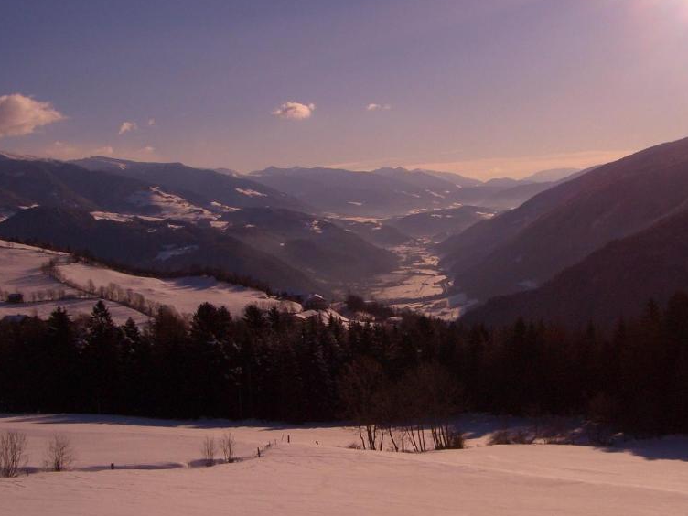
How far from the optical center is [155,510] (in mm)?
20319

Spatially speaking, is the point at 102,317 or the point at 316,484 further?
the point at 102,317

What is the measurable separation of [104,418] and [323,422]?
59.1 feet

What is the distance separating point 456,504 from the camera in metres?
22.2

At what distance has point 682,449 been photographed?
40.5 meters

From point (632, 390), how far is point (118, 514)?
4041cm

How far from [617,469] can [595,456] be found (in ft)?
14.8

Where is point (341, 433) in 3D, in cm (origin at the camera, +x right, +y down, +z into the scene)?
(-18, 1350, 4954)

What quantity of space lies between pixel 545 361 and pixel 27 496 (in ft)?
143

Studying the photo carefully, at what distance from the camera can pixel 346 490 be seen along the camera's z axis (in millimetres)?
24287

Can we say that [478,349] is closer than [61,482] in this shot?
No

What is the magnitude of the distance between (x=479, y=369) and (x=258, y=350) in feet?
65.6

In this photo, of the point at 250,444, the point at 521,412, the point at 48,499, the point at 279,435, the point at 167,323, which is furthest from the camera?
the point at 167,323

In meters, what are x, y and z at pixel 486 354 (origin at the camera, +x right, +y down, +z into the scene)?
(12.68, 8.64, 57.41)

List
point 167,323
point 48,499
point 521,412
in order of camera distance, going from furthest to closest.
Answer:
1. point 167,323
2. point 521,412
3. point 48,499

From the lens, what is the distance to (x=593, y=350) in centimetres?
5423

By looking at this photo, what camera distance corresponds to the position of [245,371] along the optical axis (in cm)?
5725

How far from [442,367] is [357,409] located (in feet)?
44.1

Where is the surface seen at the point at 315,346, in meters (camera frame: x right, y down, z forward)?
(-2.60, 8.02, 58.23)

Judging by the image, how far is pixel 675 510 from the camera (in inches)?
834

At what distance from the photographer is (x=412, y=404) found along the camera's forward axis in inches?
1643

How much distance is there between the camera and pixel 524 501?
22.7 m

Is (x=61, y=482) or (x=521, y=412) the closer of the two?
(x=61, y=482)
